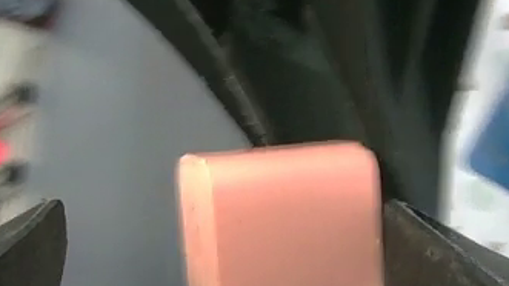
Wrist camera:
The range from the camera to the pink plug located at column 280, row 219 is 137 millimeters.
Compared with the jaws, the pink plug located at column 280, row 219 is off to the right.
